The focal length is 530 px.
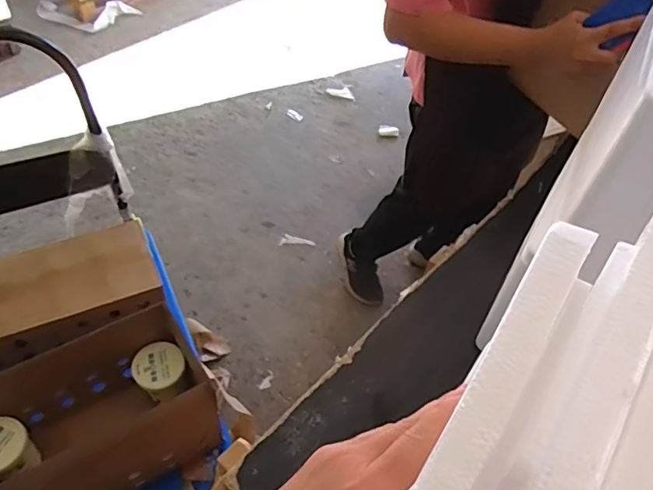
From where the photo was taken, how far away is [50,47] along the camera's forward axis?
1.17 meters

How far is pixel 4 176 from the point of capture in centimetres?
118.6

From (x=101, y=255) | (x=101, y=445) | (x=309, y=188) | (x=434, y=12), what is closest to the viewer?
(x=434, y=12)

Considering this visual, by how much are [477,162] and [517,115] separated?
5.34 inches

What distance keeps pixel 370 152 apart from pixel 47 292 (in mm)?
1323

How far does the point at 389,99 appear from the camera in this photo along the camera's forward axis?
2.42 metres

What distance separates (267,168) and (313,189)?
0.670 feet

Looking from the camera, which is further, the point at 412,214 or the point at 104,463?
the point at 412,214

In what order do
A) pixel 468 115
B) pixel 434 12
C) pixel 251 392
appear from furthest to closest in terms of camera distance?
pixel 251 392 → pixel 468 115 → pixel 434 12

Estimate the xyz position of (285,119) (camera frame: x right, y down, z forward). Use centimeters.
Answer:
(-16.7, -49.5, 218.2)

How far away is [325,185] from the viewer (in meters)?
2.05

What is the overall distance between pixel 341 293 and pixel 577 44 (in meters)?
1.05

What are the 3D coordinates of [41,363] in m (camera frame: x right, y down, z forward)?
(-0.566, 0.237, 1.018)

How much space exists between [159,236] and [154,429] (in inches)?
34.87

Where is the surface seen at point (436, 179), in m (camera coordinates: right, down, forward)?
(0.260, -0.151, 1.302)

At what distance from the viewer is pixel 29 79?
2.27 meters

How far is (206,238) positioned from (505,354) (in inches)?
65.04

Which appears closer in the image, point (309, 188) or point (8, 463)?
point (8, 463)

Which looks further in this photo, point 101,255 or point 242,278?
point 242,278

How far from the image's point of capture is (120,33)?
2.62 metres

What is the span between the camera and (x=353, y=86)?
2355 millimetres

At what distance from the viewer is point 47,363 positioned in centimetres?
102.9

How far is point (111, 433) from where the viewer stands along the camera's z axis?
3.151ft
